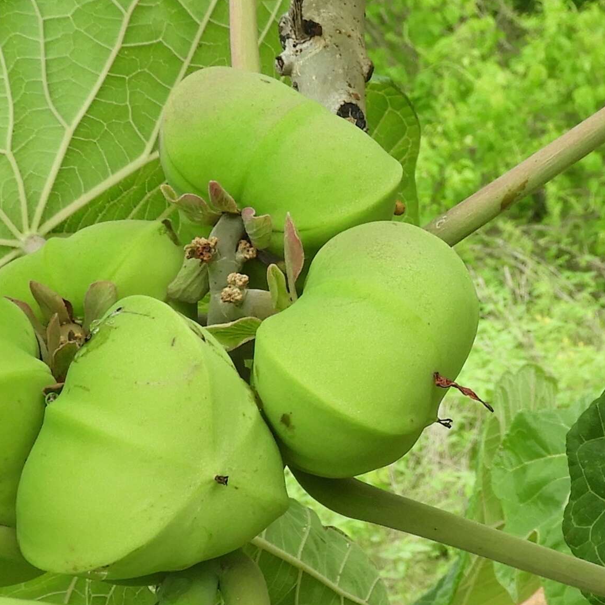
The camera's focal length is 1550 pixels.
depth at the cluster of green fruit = 210 millimetres
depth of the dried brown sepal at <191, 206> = 243 millimetres
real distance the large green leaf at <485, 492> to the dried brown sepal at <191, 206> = 167 millimetres
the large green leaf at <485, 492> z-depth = 382 millimetres
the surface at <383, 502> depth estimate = 232 millimetres
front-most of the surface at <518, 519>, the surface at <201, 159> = the surface at <201, 159>
